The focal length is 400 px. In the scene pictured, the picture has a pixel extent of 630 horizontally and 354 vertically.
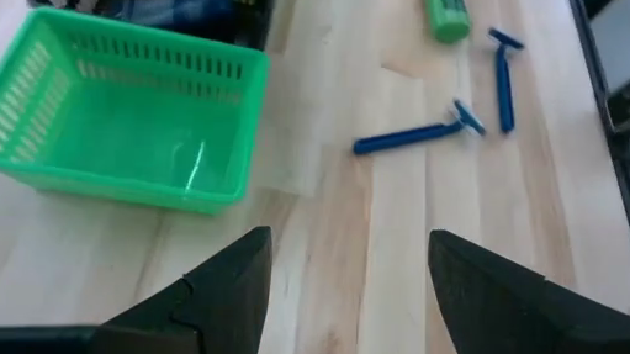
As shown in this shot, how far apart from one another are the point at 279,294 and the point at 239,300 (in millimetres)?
190

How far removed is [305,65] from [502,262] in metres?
0.292

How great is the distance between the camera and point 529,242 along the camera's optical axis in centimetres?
31.3

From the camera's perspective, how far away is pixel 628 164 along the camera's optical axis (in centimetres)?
37.1

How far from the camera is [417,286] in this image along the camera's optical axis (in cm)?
27.9

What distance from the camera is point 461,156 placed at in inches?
13.31

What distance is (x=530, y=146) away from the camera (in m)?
0.359

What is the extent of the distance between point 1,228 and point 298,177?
19.1cm

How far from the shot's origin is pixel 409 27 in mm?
397

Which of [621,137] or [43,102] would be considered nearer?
[43,102]

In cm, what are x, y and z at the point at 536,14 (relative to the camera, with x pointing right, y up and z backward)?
(25.4, 18.6, -45.1)

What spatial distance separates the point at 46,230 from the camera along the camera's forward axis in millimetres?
247

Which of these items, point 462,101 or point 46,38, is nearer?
point 46,38

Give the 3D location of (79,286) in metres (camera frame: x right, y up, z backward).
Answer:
(-0.141, -0.065, -0.237)

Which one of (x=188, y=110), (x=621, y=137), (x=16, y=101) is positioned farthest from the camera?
(x=621, y=137)

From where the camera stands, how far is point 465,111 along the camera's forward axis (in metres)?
0.348

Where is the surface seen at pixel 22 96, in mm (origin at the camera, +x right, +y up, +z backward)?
(-179, 49, -242)

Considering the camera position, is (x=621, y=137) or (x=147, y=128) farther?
(x=621, y=137)

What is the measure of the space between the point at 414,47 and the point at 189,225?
0.268 metres

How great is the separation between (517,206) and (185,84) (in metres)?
0.279

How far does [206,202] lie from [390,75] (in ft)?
0.697

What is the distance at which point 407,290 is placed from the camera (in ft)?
0.907

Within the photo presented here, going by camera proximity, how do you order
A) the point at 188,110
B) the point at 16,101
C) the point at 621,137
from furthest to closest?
the point at 621,137, the point at 188,110, the point at 16,101
